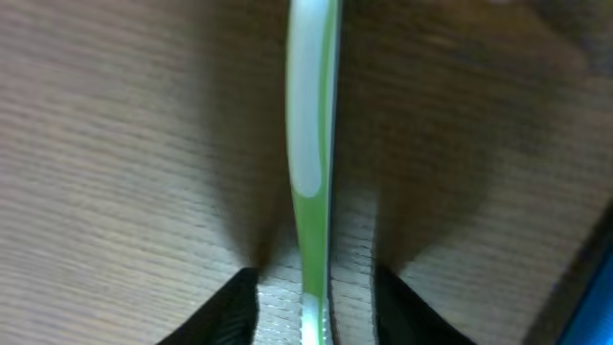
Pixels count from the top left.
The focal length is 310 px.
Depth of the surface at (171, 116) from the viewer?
7.9 centimetres
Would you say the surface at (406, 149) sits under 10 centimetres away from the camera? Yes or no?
yes
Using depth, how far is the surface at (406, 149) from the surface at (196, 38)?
5.6 centimetres
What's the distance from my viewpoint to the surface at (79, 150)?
8.6 centimetres
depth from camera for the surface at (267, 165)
8.2 centimetres
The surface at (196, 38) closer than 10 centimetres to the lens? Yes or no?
yes
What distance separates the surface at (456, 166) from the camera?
7.7 centimetres
